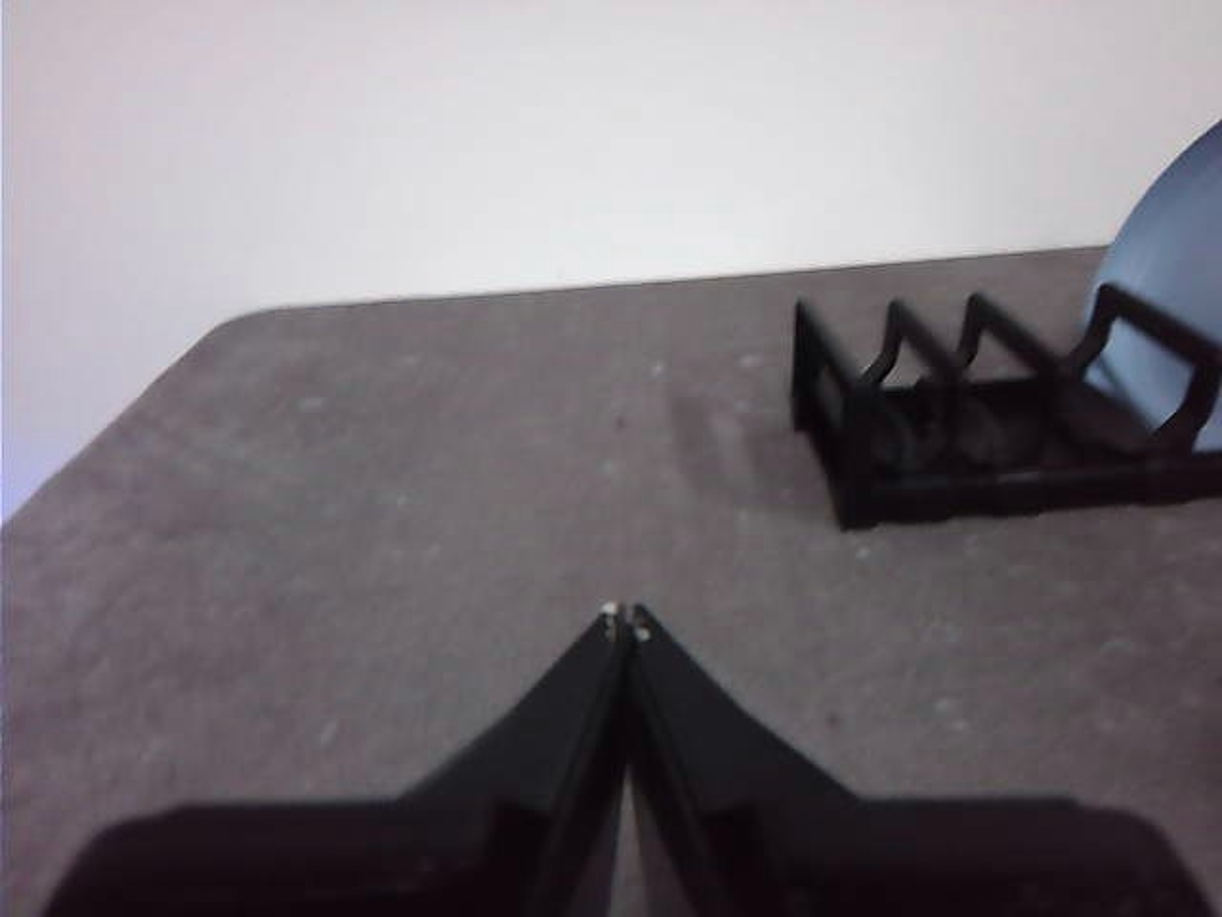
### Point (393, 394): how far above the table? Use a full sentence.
Point (393, 394) is 0 millimetres above the table.

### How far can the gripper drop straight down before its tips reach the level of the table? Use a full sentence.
To bring its tips level with the table, the hand must descend 155 millimetres.

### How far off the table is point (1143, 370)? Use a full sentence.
Measured up from the table, point (1143, 370) is at 33 millimetres.

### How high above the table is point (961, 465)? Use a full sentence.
Measured up from the table, point (961, 465) is at 22 millimetres.

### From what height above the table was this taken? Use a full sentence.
The camera is 243 millimetres above the table.

